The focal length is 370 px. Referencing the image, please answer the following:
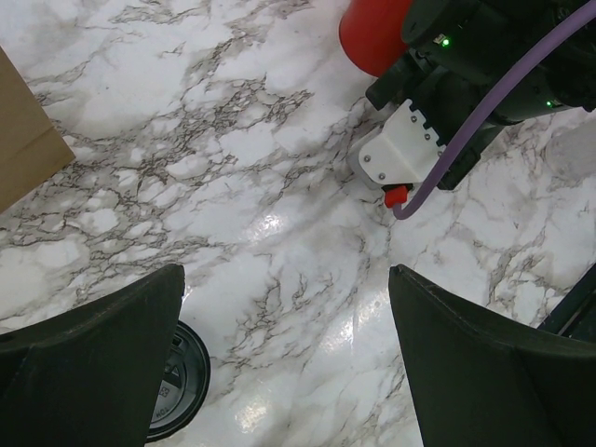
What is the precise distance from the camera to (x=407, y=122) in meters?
0.306

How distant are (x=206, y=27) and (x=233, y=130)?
0.125 m

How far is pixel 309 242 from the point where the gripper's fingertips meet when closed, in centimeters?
22.7

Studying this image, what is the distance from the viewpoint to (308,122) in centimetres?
40.6

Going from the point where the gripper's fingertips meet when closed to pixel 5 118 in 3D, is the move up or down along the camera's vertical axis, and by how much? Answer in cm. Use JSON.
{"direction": "up", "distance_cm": 8.8}

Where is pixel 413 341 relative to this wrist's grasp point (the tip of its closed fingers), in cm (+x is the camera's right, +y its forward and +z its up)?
(4.4, -3.0, -1.8)

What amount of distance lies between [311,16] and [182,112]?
20.6 cm

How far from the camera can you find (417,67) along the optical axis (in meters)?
0.329

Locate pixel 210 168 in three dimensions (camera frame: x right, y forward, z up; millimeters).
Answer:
(-89, 363, 60)

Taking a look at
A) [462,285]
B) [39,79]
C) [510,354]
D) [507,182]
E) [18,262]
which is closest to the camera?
[510,354]

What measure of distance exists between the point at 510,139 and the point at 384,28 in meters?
0.240

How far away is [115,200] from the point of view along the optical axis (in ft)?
1.085

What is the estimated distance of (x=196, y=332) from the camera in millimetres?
305

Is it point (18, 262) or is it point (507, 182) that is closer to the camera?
point (18, 262)

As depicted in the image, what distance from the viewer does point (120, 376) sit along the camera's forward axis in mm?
98

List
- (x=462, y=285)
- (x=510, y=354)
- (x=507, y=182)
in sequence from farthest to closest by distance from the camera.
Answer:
(x=507, y=182) > (x=462, y=285) > (x=510, y=354)

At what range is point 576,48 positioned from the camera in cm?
20.1

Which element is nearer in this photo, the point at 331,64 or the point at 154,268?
the point at 154,268

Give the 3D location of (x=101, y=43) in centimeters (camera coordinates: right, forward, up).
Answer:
(-19.9, 35.9, 18.4)

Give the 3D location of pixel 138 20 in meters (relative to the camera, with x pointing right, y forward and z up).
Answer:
(-0.169, 0.375, 0.215)

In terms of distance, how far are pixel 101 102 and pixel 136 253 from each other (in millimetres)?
151

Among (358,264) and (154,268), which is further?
(358,264)

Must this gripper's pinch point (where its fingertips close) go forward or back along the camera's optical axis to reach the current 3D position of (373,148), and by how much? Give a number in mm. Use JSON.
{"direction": "forward", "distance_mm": 150}

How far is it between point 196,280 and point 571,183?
1.684 feet

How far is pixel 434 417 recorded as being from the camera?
0.333 ft

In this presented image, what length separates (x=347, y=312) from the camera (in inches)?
14.58

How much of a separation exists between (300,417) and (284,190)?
0.219 m
